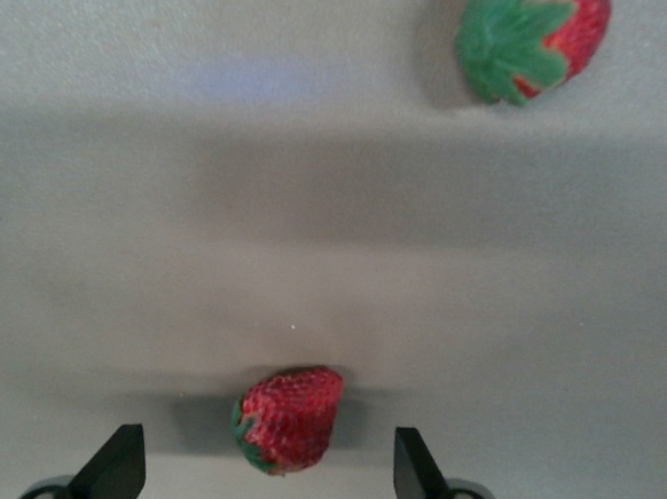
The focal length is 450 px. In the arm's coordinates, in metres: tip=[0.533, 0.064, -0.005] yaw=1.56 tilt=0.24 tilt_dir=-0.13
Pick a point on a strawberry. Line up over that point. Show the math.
Strawberry: at (283, 418)
Going straight down, the gripper lands at: (273, 437)
Error right in the picture: about 0.005 m
Error up in the picture: about 0.023 m
Picture right, in the arm's axes = (cos(yaw), sin(yaw)) = (cos(1.56), sin(1.56)) = (0.011, 1.000)
Picture up, in the arm's axes = (-sin(yaw), cos(yaw)) = (-1.000, 0.011)
Move = error right * picture right + error up * picture up = 0.005 * (0.011, 1.000) + 0.023 * (-1.000, 0.011) = (-0.023, 0.005) m
New position = tip + move = (0.533, 0.064) + (-0.023, 0.005) = (0.510, 0.069) m
Distance to move = sqrt((-0.023)^2 + 0.005^2) = 0.024 m
Lined up already (within 0.02 m)? 0.024 >= 0.02, so no
